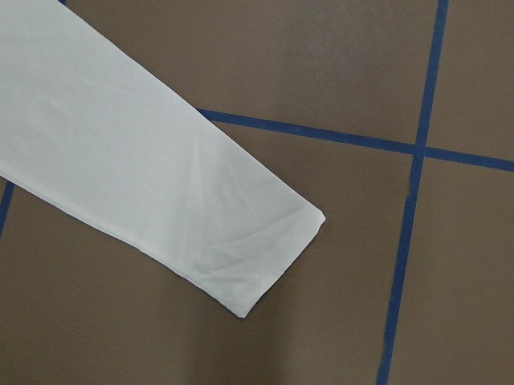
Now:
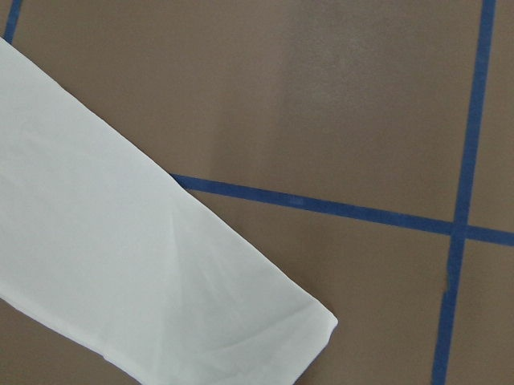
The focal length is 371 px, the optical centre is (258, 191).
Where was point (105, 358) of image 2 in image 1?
[140, 250]
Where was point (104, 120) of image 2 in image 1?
[143, 66]
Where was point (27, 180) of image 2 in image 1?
[80, 112]
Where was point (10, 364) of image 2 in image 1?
[62, 257]
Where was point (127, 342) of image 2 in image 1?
[159, 237]
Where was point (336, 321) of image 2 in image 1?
[324, 218]
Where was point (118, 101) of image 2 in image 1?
[155, 51]
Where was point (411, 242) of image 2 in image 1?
[383, 160]
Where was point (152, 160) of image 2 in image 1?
[182, 96]
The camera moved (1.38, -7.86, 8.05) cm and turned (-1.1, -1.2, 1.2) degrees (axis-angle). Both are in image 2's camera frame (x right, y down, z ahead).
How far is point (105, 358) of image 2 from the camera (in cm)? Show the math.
Match in image 1: (140, 250)
Lens distortion: small
With the camera's turn undone = (140, 250) rotated by (1.1, 1.2, -1.2) degrees = (150, 245)
Parallax in y = 245 - 358 = -113 px
Pixels from centre = 245 - 191 = 54 px
Depth = (focal length * move down - pixels from centre * move ahead) / parallax = (371 * (-7.86) - 54 * 8.05) / (-113) = (-2916.06 - 434.7) / (-113) = -3350.76 / (-113) = 29.7 cm
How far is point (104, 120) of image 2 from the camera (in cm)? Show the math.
Match in image 1: (143, 66)
Lens distortion: small
With the camera's turn undone = (143, 66) rotated by (1.1, 1.2, -1.2) degrees = (148, 61)
Parallax in y = 61 - 120 = -59 px
Pixels from centre = 61 - 191 = -130 px
Depth = (focal length * move down - pixels from centre * move ahead) / parallax = (371 * (-7.86) - (-130) * 8.05) / (-59) = (-2916.06 - (-1046.5)) / (-59) = -1869.56 / (-59) = 31.7 cm
